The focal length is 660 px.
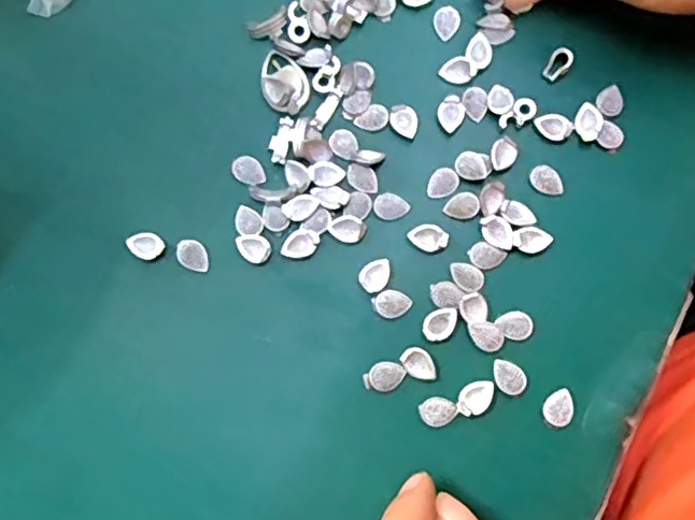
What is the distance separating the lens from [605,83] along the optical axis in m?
0.255

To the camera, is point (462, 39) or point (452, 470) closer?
point (452, 470)

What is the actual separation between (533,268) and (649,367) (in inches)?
2.08

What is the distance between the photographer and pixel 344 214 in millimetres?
244

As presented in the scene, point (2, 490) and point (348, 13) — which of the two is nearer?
point (2, 490)

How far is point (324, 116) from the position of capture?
25.3 cm

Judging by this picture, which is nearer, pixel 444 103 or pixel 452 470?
pixel 452 470

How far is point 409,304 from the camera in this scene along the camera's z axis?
0.783 ft

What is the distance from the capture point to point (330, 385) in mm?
237

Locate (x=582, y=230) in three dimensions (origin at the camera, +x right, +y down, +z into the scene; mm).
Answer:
(86, -11, 244)

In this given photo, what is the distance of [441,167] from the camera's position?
9.83 inches

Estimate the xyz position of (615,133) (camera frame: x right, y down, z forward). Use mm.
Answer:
(101, -47, 249)

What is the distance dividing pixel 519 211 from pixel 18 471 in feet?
0.657

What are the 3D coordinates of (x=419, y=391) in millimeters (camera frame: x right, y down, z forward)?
(25, 46, 233)

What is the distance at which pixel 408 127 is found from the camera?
0.252 meters

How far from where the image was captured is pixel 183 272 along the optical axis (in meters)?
0.244

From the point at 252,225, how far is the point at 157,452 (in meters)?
0.088

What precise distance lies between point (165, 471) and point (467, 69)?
185 millimetres

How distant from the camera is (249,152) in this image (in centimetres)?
25.3

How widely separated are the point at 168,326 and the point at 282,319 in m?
0.042

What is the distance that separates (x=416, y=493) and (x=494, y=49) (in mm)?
167
